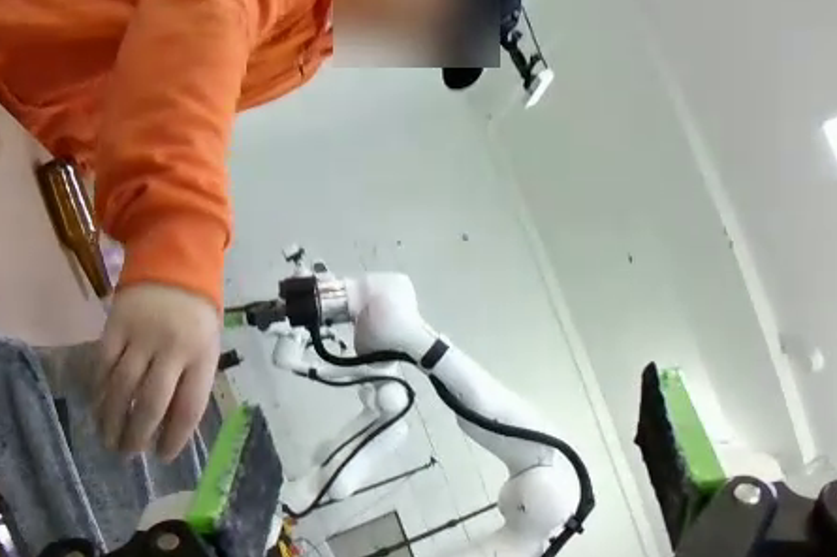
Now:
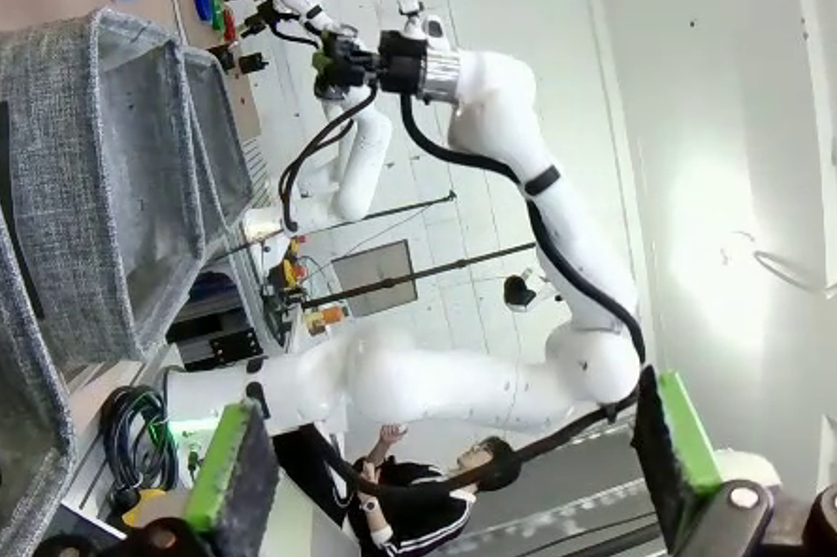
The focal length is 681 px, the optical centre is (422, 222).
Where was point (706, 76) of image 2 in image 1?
[653, 303]
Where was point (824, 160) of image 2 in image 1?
[774, 353]
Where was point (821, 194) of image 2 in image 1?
[779, 383]
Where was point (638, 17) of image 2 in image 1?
[582, 263]
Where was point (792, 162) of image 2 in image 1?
[747, 362]
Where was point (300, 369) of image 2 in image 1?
out of view
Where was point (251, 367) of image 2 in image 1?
out of view
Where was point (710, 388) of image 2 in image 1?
out of view
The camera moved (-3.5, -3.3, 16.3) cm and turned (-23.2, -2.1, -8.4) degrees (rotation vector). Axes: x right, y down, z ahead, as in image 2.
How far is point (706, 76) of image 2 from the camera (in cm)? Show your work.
Same point in image 1: (653, 303)
Lens distortion: too large to triangulate
Depth ≈ 266.6 cm
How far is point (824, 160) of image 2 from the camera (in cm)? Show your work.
Same point in image 1: (774, 353)
Lens distortion: too large to triangulate
Depth ≈ 202.9 cm
